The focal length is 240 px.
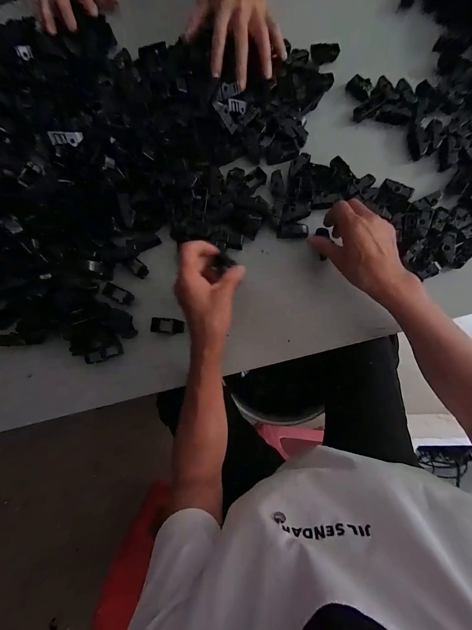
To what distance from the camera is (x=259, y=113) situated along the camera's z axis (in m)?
0.381

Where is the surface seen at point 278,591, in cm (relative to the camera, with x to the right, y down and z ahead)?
(3.1, 20.1, 17.6)

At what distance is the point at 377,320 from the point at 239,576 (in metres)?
0.316

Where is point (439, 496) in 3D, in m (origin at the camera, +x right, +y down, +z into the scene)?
(0.177, 0.158, 0.212)

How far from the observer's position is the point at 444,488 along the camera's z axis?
0.218 meters

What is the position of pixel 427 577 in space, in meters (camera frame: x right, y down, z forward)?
(0.128, 0.176, 0.163)

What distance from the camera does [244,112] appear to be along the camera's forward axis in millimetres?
378

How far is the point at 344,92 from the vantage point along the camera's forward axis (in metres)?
0.383

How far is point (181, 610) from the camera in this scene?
194mm

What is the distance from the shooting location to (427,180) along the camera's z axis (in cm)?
35.7

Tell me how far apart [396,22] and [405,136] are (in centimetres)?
20.3

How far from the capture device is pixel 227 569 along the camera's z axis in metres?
0.206

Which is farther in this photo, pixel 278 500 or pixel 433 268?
pixel 433 268

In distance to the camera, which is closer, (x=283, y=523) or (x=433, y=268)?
(x=283, y=523)

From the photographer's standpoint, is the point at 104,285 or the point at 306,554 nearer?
the point at 306,554

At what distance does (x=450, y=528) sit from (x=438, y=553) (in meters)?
0.024

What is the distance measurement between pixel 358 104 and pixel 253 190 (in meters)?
0.212

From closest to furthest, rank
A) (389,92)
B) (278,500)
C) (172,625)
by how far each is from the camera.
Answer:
(172,625) < (278,500) < (389,92)

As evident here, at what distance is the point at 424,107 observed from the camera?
1.191ft

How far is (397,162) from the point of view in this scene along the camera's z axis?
364mm

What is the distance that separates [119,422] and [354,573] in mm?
418

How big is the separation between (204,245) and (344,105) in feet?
1.083

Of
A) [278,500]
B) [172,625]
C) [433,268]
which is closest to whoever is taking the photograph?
[172,625]
